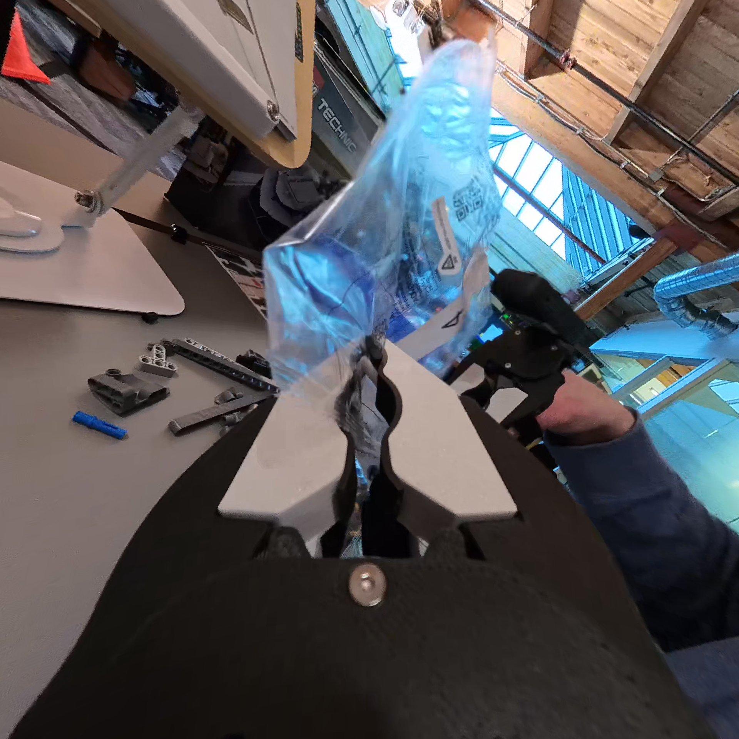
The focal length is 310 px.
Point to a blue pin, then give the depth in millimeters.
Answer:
[100,425], 162 millimeters

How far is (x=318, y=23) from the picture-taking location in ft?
9.99

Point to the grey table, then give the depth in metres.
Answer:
(60, 480), 0.139 metres

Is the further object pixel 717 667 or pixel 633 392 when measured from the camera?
pixel 633 392

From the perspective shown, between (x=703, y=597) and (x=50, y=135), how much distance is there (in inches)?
32.68

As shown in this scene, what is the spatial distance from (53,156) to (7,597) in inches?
16.18

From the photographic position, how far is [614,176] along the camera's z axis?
11.185 ft

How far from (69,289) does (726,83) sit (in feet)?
14.12

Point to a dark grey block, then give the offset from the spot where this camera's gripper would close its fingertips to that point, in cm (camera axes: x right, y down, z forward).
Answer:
(126, 392), offset (-13.7, 2.8, 2.2)

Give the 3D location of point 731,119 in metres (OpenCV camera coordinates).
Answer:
(3.000, -2.071, 2.572)

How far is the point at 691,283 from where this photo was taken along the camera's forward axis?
307.2 cm

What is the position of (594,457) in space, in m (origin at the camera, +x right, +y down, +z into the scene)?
(0.240, 0.094, 0.331)

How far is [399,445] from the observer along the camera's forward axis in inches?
3.09

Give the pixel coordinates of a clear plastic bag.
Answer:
[383,224]

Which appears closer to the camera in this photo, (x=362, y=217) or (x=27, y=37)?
(x=362, y=217)

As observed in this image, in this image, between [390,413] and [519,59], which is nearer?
[390,413]

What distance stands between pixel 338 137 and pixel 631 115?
4286 millimetres

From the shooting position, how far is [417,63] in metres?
3.76

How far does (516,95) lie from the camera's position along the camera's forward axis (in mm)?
3678

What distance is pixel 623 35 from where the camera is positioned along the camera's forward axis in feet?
8.89

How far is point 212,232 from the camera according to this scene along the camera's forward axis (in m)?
0.46
